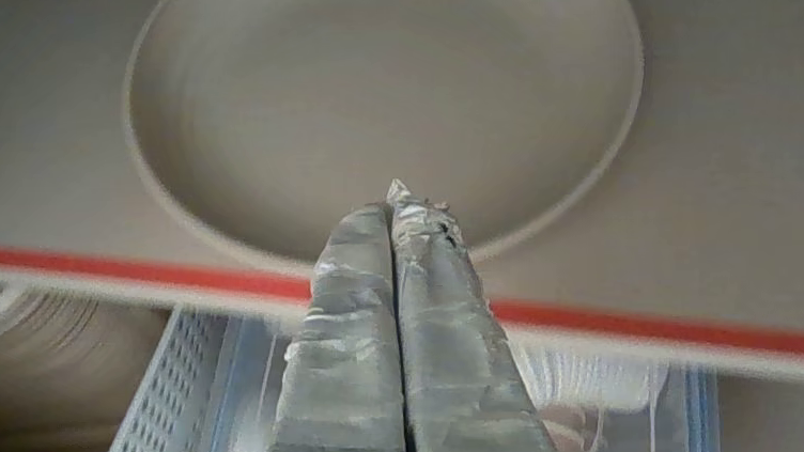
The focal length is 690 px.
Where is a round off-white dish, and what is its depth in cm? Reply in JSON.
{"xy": [395, 39], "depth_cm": 30.8}
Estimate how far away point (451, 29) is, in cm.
30.7
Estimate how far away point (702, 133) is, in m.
0.266
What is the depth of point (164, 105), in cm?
29.1
